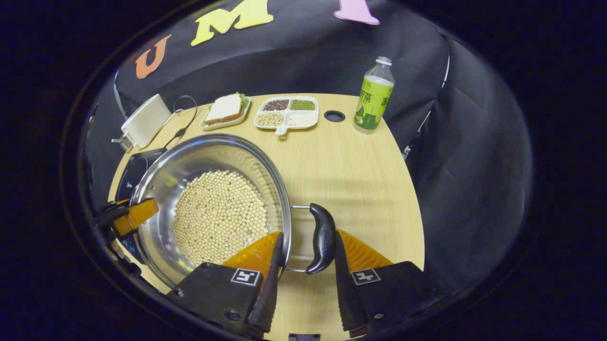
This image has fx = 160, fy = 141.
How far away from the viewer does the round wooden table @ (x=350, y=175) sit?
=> 27.1 centimeters
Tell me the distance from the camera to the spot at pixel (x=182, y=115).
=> 43.7 centimeters
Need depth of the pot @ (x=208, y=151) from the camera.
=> 20.4 centimeters
